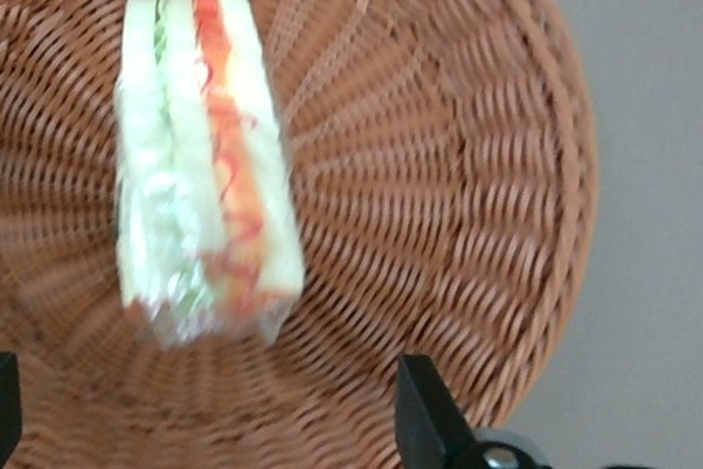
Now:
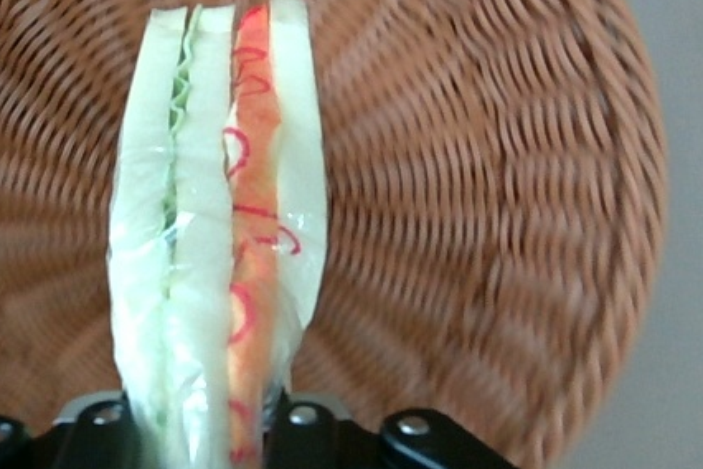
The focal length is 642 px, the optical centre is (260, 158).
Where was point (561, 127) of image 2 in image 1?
[508, 110]
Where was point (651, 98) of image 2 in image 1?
[578, 80]
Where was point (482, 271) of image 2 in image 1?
[449, 245]
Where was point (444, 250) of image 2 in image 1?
[416, 226]
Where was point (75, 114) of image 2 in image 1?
[87, 113]
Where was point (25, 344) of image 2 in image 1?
[38, 329]
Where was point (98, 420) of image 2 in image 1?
on the gripper
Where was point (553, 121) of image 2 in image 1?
[501, 105]
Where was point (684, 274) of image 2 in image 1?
[618, 242]
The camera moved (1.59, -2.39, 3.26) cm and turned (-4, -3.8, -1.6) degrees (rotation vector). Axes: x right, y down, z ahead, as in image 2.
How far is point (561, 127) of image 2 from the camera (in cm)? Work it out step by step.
Same point in image 1: (508, 110)
Lens distortion: small
With the camera's turn undone = (508, 110) rotated by (4, 3.8, 1.6) degrees = (562, 70)
Parallax in y = 70 - 127 = -57 px
Pixels from centre = 70 - 158 = -88 px
Depth = (focal length * move down - pixels from centre * move ahead) / parallax = (642 * (-2.39) - (-88) * 3.26) / (-57) = (-1534.38 - (-286.88)) / (-57) = -1247.5 / (-57) = 21.9 cm
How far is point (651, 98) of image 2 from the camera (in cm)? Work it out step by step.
Same point in image 1: (578, 80)
Lens distortion: small
With the camera's turn undone = (578, 80) rotated by (4, 3.8, 1.6) degrees = (640, 40)
Parallax in y = 40 - 98 = -58 px
Pixels from centre = 40 - 158 = -118 px
Depth = (focal length * move down - pixels from centre * move ahead) / parallax = (642 * (-2.39) - (-118) * 3.26) / (-58) = (-1534.38 - (-384.68)) / (-58) = -1149.7 / (-58) = 19.8 cm
